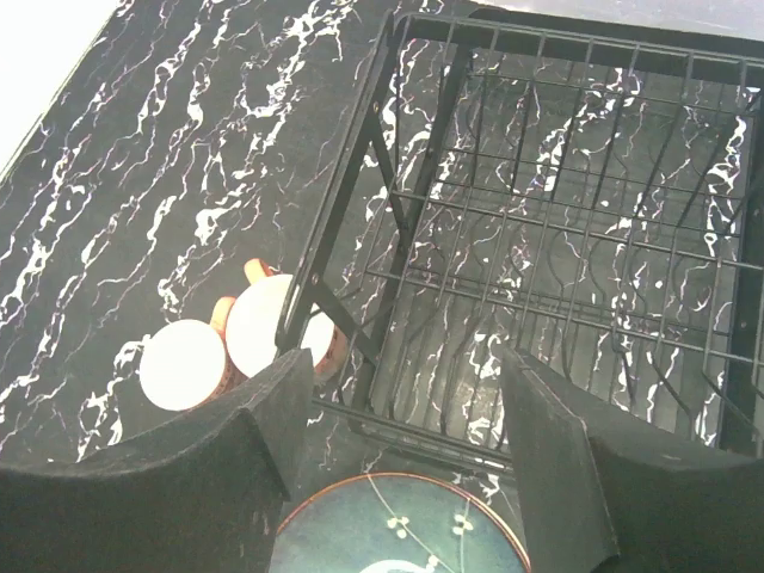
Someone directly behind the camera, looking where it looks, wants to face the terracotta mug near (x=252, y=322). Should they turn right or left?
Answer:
left
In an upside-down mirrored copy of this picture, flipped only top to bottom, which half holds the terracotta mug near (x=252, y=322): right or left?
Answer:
left
